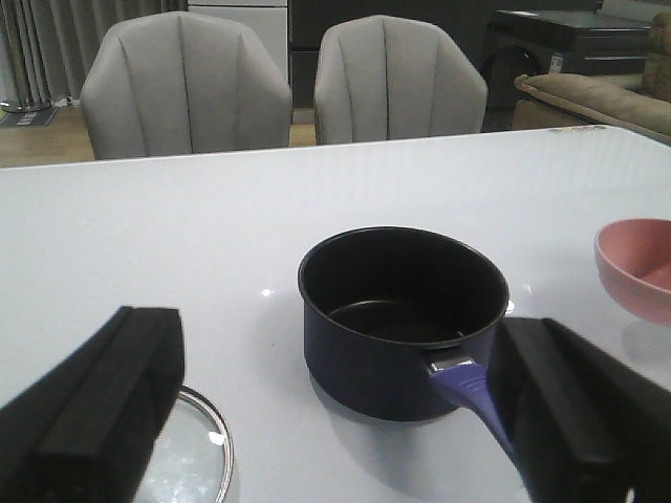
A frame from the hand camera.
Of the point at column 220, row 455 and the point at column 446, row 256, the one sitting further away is the point at column 446, row 256.
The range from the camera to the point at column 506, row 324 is 9.9 centimetres.
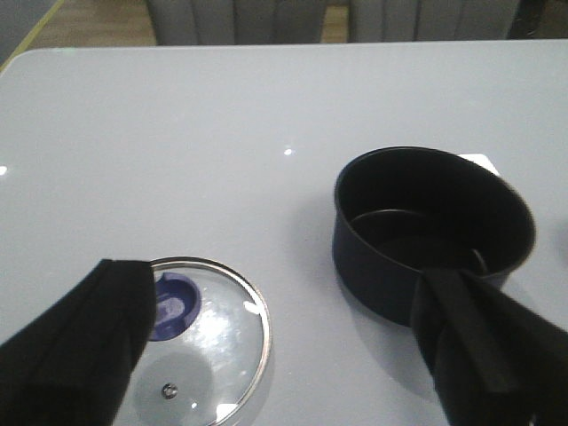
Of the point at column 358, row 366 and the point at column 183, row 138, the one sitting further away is the point at column 183, row 138.
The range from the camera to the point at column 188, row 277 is 42.6 centimetres.
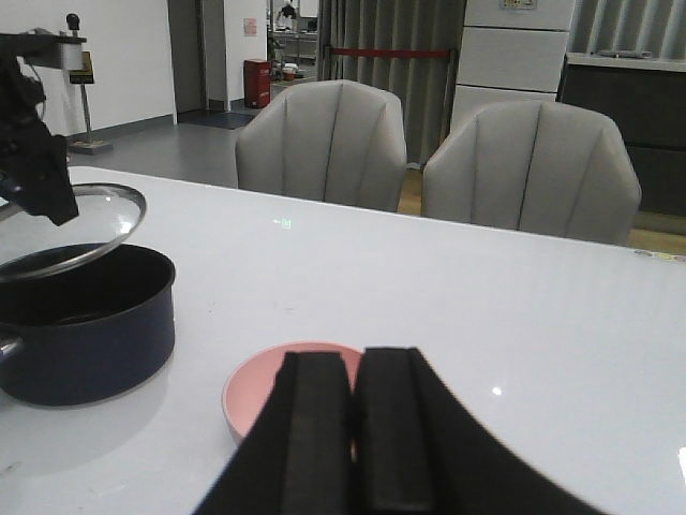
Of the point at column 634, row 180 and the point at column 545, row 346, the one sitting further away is the point at column 634, row 180.
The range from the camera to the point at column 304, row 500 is 6.9 centimetres.
